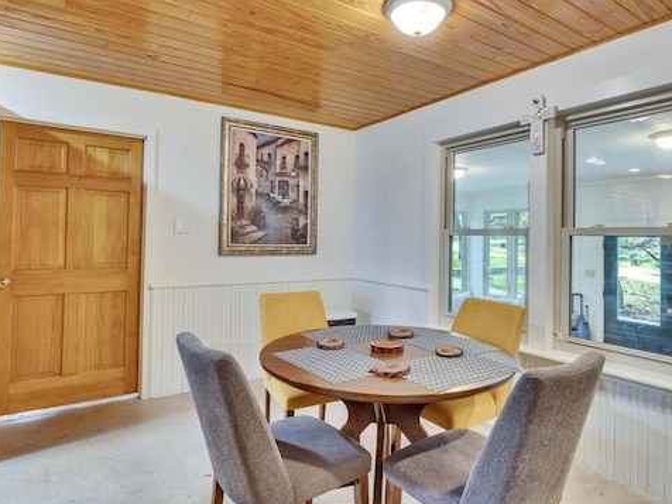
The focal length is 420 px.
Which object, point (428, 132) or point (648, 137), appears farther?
point (428, 132)

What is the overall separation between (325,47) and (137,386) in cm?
270

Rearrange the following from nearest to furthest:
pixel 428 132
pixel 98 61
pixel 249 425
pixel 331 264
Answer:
1. pixel 249 425
2. pixel 98 61
3. pixel 428 132
4. pixel 331 264

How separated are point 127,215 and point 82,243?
0.34 m

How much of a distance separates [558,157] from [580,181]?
0.61ft

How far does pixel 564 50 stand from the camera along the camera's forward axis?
221 cm

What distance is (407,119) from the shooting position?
3.41 meters

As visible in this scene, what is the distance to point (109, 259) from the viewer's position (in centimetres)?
312

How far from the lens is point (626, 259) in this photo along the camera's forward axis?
2135 millimetres

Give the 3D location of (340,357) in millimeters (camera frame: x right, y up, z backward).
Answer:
(25, -438, -1795)

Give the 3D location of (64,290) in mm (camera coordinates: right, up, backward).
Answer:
(-1830, -251, -2992)

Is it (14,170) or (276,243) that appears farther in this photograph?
(276,243)

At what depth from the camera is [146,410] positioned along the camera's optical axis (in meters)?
3.02

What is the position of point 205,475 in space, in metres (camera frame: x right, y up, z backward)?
(-0.65, -1.12, -2.23)

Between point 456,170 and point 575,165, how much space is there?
941 millimetres

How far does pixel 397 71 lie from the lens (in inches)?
102

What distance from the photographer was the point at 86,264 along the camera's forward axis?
120 inches

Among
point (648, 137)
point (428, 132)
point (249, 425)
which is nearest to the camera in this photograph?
point (249, 425)

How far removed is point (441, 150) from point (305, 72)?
3.85ft

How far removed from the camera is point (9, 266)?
9.31ft

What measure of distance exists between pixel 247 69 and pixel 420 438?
2.29 metres

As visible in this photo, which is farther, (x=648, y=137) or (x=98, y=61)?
(x=98, y=61)

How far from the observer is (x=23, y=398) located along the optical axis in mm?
2932
